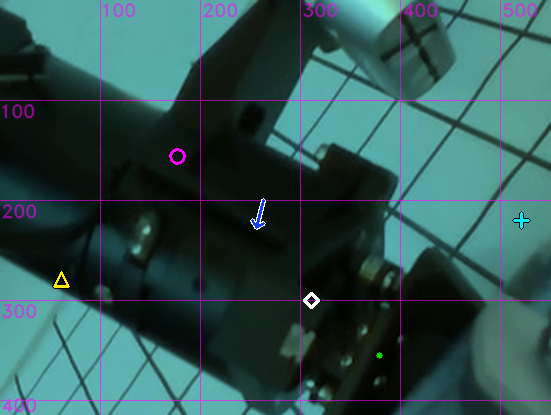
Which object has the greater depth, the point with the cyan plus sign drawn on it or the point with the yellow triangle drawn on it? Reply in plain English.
I'd go with the point with the cyan plus sign drawn on it.
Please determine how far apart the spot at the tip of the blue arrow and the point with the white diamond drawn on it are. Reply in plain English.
~2.6 cm
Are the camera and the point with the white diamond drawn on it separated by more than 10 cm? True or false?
True
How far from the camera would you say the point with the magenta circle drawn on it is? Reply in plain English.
I'd estimate 29.0 cm.
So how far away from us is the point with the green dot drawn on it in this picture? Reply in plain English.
The depth is 27.5 cm.
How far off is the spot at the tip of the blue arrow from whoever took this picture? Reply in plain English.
It's about 27.9 cm away.
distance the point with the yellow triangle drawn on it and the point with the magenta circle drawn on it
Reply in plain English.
4.6 cm or so.
